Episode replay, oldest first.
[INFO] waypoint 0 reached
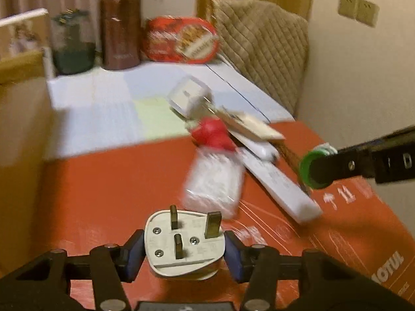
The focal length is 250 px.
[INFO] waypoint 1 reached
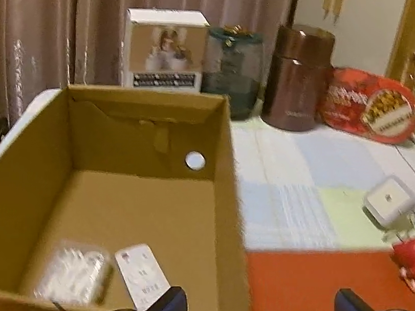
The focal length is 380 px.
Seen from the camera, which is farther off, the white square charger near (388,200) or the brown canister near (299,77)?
I think the brown canister.

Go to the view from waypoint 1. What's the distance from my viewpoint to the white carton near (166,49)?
58.3 centimetres.

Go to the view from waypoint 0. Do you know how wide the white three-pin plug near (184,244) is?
I'd say 4.6 centimetres.

